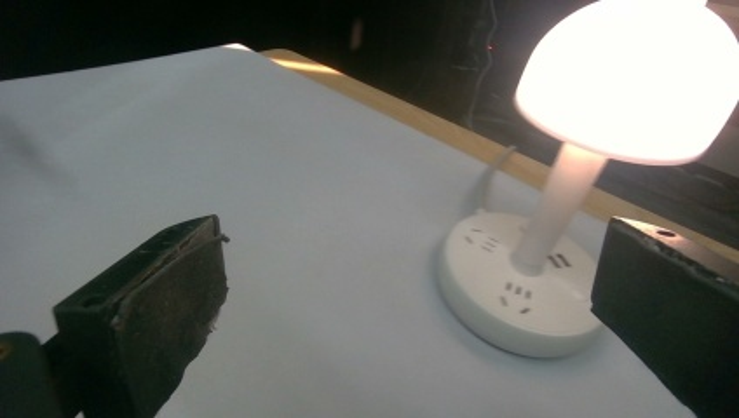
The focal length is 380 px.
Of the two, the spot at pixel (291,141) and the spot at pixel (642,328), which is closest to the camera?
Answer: The spot at pixel (642,328), by the look of it.
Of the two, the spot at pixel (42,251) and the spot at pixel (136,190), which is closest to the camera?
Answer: The spot at pixel (42,251), by the look of it.
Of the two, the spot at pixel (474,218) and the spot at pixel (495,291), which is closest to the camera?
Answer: The spot at pixel (495,291), by the look of it.
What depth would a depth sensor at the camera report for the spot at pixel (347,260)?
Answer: I'd estimate 291 mm.
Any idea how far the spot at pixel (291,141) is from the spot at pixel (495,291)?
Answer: Roughly 273 mm.
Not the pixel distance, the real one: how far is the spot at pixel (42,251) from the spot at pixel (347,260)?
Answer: It comes to 215 mm.
